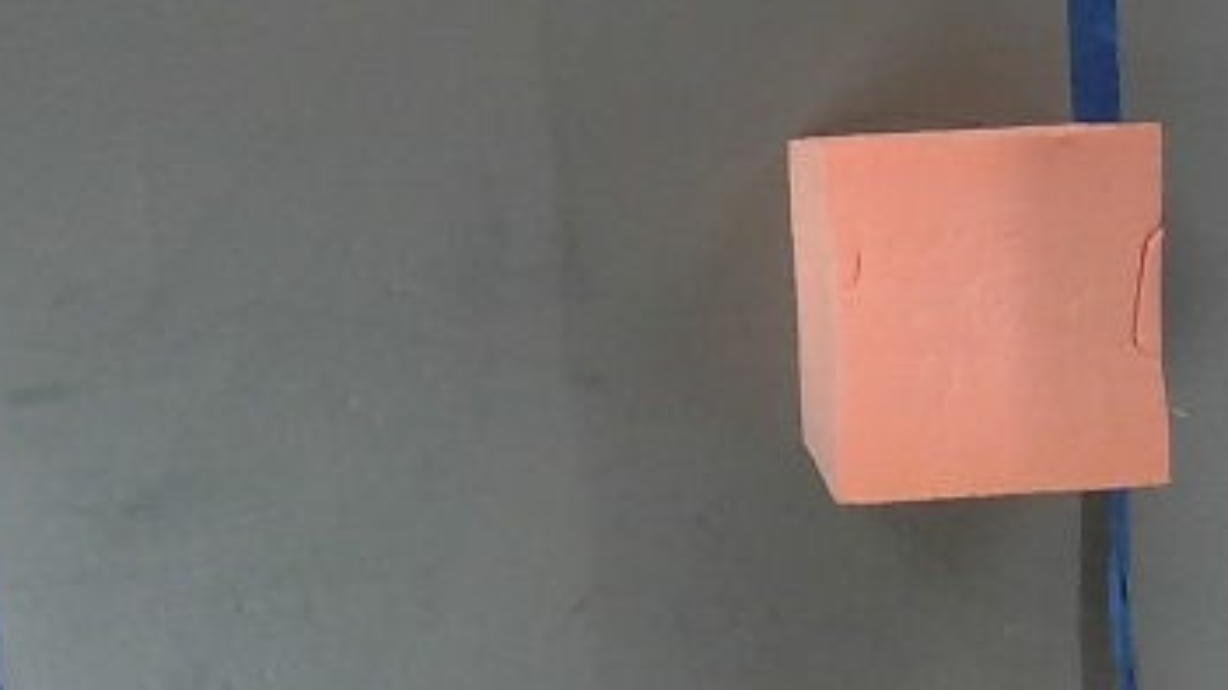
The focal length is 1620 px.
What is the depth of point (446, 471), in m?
0.333
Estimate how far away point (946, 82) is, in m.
0.326
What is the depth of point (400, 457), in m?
0.332
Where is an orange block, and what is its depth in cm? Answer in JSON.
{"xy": [981, 267], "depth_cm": 27.4}
